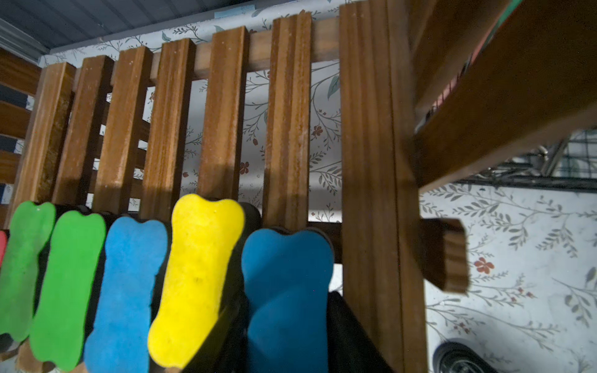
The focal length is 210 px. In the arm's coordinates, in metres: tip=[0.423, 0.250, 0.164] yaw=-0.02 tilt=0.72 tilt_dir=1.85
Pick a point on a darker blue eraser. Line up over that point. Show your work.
Darker blue eraser: pixel (288, 274)
Where the gripper would land: (290, 302)
Error right in the image ≈ 0.003 m
Error up in the image ≈ 0.013 m
Image right, in the arm's axes = (cos(yaw), sin(yaw)) = (cos(-0.02), sin(-0.02)) = (1.000, -0.020)
Image up, in the arm's axes = (-sin(yaw), cos(yaw)) = (0.020, 1.000)
Move = error right × image right + error up × image up = 0.003 × (1.000, -0.020) + 0.013 × (0.020, 1.000) = (0.003, 0.013) m
New position = tip + move = (0.423, 0.250) + (0.003, 0.013) = (0.426, 0.263) m
Distance to move = √(0.003² + 0.013²) = 0.013 m
Lined up before moving (within 0.02 m)? 0.013 < 0.02, so yes
